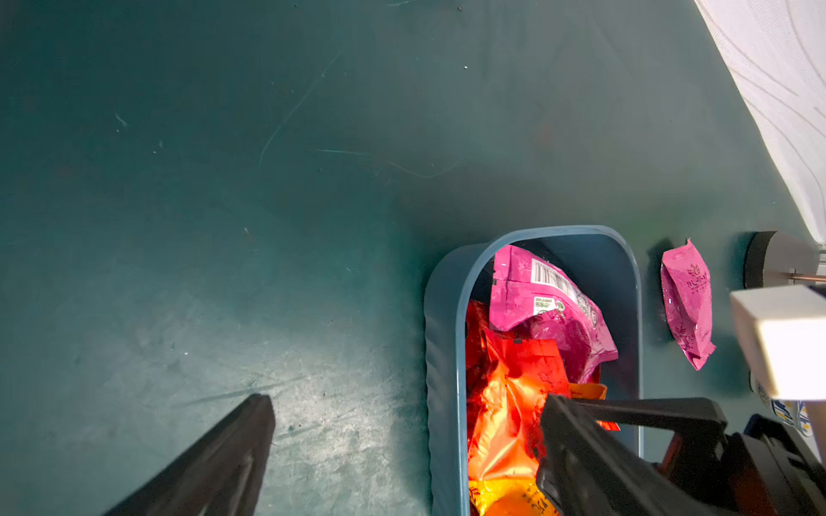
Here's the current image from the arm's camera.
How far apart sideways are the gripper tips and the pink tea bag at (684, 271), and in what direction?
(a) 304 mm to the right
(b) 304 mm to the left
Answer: a
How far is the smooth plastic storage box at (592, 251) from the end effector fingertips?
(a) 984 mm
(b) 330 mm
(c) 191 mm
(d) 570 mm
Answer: c
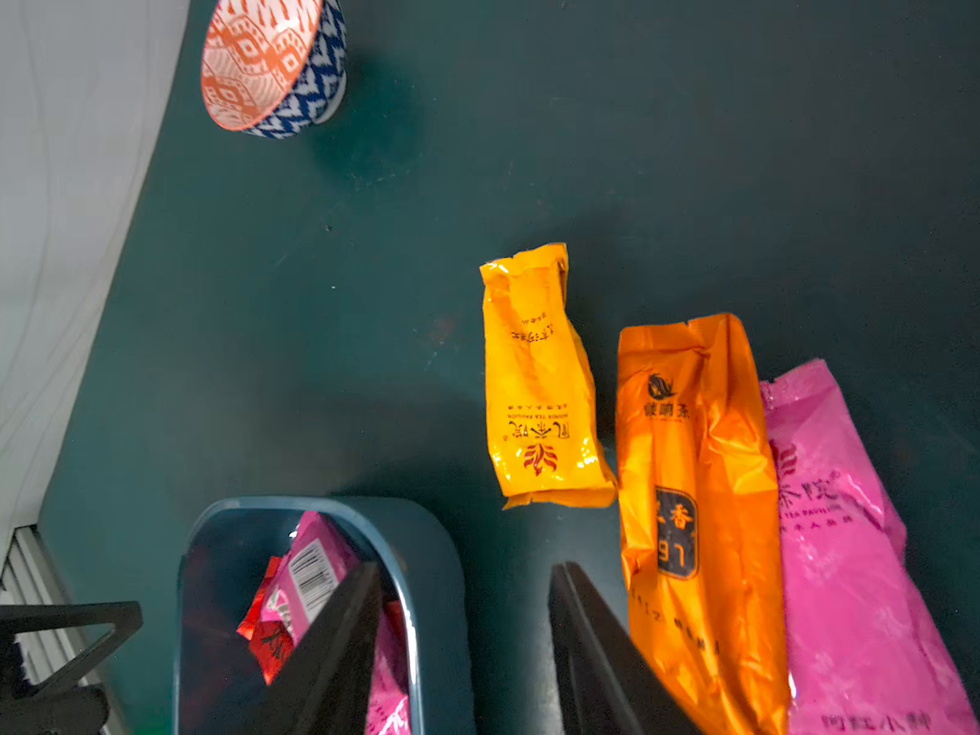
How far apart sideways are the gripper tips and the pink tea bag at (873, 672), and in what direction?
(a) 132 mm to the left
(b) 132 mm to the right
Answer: b
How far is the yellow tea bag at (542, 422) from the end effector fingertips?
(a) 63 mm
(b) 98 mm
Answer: b
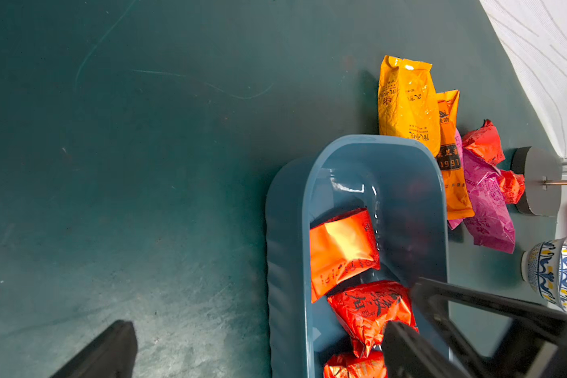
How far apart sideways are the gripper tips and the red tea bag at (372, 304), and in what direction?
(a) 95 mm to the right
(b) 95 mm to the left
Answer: a
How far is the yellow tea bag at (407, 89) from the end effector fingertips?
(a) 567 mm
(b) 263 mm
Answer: b
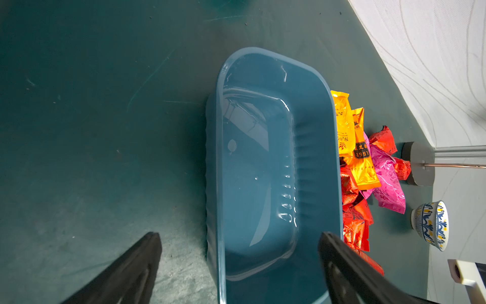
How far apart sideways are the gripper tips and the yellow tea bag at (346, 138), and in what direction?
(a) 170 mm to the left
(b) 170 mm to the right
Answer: b
